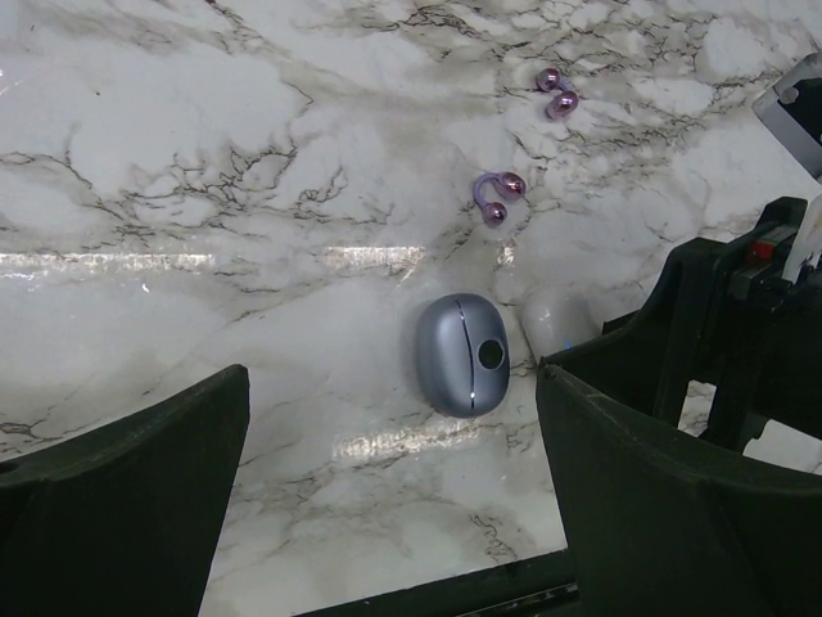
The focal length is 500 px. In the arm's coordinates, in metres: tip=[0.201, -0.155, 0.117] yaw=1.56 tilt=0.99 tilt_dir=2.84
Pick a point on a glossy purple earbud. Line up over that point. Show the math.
Glossy purple earbud: pixel (549, 80)
Going straight down, the gripper lands at: (316, 365)
Error right in the image ≈ 0.132 m
Error up in the image ≈ 0.162 m
Image right, in the arm's axes = (cos(yaw), sin(yaw)) = (cos(1.56), sin(1.56)) = (0.011, 1.000)
Image up, in the arm's axes = (-sin(yaw), cos(yaw)) = (-1.000, 0.011)
Move = error right × image right + error up × image up = 0.132 × (0.011, 1.000) + 0.162 × (-1.000, 0.011) = (-0.161, 0.134) m
Goal = tip + move = (0.201, -0.155) + (-0.161, 0.134) = (0.040, -0.021) m
Length of the move = √((-0.161)² + 0.134²) = 0.209 m
Lined up already (within 0.02 m)? 0.209 ≥ 0.02, so no
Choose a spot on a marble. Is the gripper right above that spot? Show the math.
Marble: pixel (238, 176)
Going straight down, the gripper lands at: (316, 365)
Error right in the image ≈ -0.038 m
Error up in the image ≈ 0.088 m
Image right, in the arm's axes = (cos(yaw), sin(yaw)) = (cos(1.56), sin(1.56)) = (0.011, 1.000)
Image up, in the arm's axes = (-sin(yaw), cos(yaw)) = (-1.000, 0.011)
Move = error right × image right + error up × image up = -0.038 × (0.011, 1.000) + 0.088 × (-1.000, 0.011) = (-0.088, -0.037) m
Goal = tip + move = (0.201, -0.155) + (-0.088, -0.037) = (0.113, -0.192) m
Length of the move = √((-0.088)² + (-0.037)²) = 0.095 m
Lined up (within 0.02 m)? 0.095 ≥ 0.02, so no
